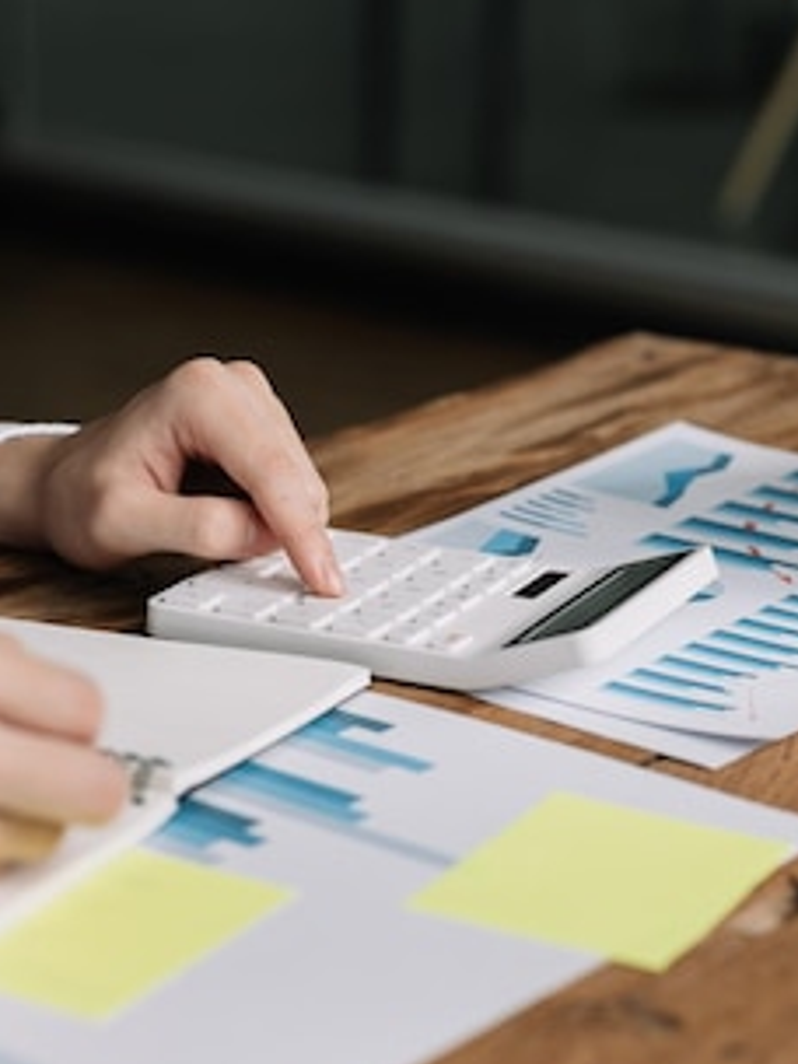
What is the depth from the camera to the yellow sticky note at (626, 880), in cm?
83.7
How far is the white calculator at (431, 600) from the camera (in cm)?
103.4
